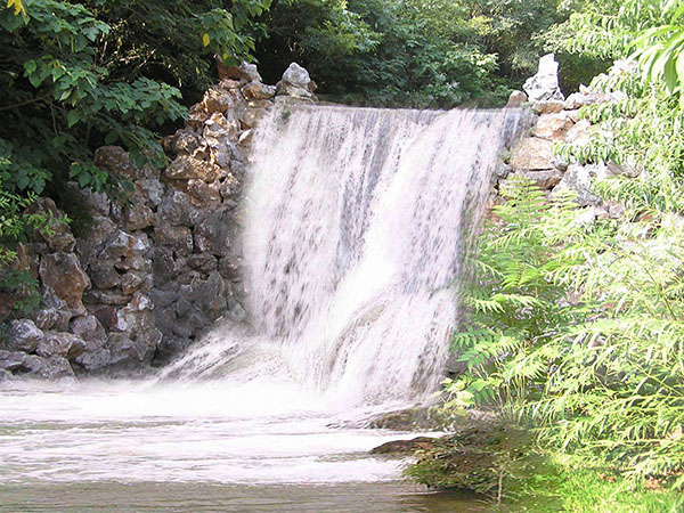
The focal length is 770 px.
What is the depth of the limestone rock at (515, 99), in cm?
899.2
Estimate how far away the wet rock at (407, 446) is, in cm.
428.1
